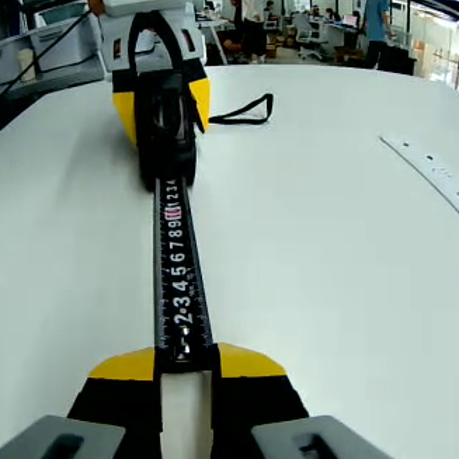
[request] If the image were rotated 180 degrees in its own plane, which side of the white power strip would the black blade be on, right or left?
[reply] right
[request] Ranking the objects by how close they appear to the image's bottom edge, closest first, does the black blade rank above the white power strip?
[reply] yes
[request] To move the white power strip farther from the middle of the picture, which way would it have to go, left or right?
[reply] right
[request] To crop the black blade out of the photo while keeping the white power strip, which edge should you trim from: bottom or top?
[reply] bottom
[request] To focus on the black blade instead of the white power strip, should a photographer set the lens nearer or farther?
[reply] nearer
